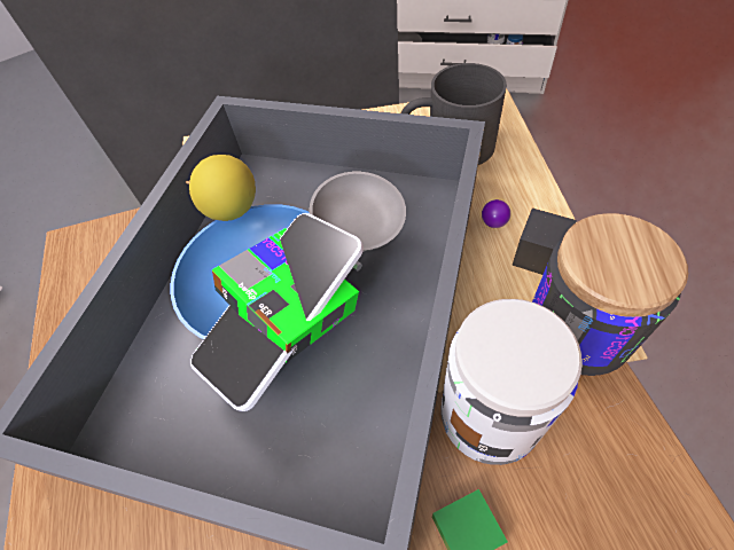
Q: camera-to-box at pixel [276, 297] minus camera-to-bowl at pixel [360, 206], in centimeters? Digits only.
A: -9.4
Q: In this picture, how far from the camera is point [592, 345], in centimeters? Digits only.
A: 35.0
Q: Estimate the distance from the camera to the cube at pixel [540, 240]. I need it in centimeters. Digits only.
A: 42.8
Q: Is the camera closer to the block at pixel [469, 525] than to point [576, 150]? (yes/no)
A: Yes.
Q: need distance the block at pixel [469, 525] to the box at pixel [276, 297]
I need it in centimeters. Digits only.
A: 21.4
